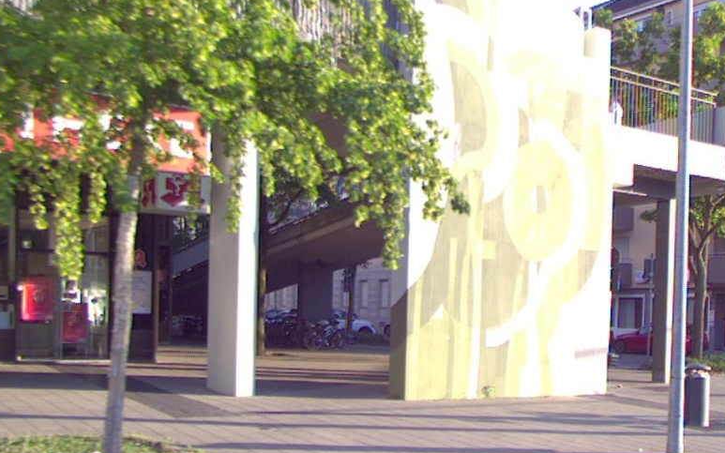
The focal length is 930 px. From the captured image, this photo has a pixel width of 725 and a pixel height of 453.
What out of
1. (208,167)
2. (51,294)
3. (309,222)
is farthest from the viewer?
(309,222)

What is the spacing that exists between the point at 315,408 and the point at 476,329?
3939 mm

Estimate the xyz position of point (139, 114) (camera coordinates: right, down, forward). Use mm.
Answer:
(-1816, -866, 7980)

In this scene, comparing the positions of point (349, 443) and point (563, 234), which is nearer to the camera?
point (349, 443)

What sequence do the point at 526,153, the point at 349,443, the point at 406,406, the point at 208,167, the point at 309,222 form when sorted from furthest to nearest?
the point at 309,222
the point at 526,153
the point at 406,406
the point at 349,443
the point at 208,167

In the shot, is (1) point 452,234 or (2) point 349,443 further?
(1) point 452,234

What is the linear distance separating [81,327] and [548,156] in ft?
34.5

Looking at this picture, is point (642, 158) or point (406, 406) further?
point (642, 158)

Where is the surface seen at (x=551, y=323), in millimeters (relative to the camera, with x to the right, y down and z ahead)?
(3530, 1721, 17065)

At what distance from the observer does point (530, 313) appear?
16797 millimetres

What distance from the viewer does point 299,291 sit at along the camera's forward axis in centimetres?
3277

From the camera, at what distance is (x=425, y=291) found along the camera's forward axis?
51.2 feet

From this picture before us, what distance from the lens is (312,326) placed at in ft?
101

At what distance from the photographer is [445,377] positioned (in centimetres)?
1574

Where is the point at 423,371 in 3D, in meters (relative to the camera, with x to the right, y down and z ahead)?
(1.04, 2.34, 15.51)

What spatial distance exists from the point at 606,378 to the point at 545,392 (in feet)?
11.2

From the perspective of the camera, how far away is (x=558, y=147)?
17346 millimetres

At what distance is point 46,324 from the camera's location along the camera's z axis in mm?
21136

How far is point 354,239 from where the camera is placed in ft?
99.3

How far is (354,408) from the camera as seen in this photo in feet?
44.3

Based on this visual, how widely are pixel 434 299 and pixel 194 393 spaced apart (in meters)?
4.22

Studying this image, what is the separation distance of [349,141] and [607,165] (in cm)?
1207

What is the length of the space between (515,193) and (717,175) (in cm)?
700
